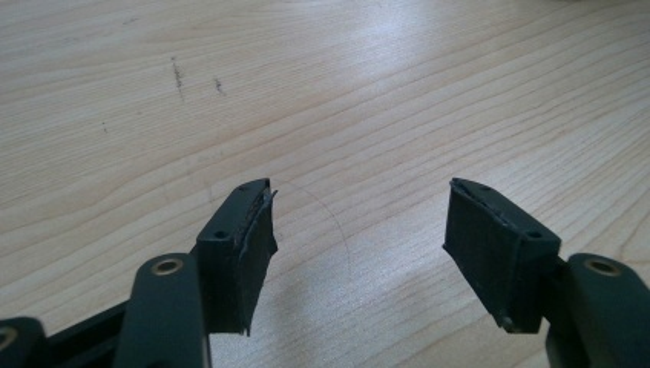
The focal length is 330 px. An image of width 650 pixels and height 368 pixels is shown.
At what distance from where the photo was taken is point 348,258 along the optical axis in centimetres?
13.4

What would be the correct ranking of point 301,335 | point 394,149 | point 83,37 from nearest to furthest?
point 301,335
point 394,149
point 83,37

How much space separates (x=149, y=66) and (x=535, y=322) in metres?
0.23

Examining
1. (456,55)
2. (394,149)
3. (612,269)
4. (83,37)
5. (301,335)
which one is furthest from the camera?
(83,37)

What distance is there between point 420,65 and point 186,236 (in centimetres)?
15.6

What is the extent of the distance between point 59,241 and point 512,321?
173mm

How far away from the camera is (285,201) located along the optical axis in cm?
14.9

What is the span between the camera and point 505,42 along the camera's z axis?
7.91 inches

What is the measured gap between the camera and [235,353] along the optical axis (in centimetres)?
11.8

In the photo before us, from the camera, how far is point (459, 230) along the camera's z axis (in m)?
0.09

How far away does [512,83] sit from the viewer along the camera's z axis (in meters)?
0.18

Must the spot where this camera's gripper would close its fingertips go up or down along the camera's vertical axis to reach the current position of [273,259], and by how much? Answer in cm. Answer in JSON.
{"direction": "down", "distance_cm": 2.3}

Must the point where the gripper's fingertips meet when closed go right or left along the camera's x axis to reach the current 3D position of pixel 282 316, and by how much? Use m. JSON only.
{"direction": "left", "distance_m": 0.025}

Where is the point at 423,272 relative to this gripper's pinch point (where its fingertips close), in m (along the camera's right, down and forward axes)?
(0.029, 0.027, 0.017)

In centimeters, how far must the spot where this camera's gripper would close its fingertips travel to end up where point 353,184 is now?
4.0

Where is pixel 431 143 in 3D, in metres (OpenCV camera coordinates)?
(0.052, -0.020, 0.163)

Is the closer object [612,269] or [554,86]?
[612,269]

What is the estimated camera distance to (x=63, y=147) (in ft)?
0.56

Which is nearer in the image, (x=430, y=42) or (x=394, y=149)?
(x=394, y=149)

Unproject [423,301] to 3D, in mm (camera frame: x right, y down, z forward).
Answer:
(37, 44, 124)

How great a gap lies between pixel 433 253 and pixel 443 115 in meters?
0.08

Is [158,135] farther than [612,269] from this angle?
Yes

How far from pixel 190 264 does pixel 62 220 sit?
12.2 centimetres

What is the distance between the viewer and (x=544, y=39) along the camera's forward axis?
0.659 ft

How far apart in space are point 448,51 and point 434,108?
4.9 cm

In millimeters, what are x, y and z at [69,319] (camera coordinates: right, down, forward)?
(-97, 51, 125)

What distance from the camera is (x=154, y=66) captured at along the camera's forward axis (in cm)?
20.2
